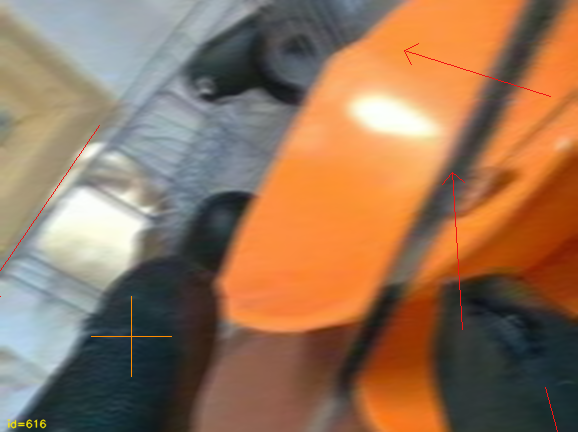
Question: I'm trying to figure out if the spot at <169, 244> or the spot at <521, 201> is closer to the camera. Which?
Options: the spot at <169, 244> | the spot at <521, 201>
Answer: the spot at <521, 201>

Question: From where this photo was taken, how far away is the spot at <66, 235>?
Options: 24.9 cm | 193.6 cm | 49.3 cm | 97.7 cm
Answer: 49.3 cm

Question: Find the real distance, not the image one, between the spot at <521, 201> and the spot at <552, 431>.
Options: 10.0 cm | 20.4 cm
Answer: 10.0 cm

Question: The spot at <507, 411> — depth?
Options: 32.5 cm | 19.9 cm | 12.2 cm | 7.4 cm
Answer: 7.4 cm

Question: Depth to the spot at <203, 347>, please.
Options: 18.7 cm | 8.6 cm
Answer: 8.6 cm

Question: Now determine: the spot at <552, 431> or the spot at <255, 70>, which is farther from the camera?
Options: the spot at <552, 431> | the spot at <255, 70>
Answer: the spot at <255, 70>

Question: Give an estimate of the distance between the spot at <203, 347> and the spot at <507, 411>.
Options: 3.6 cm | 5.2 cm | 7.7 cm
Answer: 3.6 cm

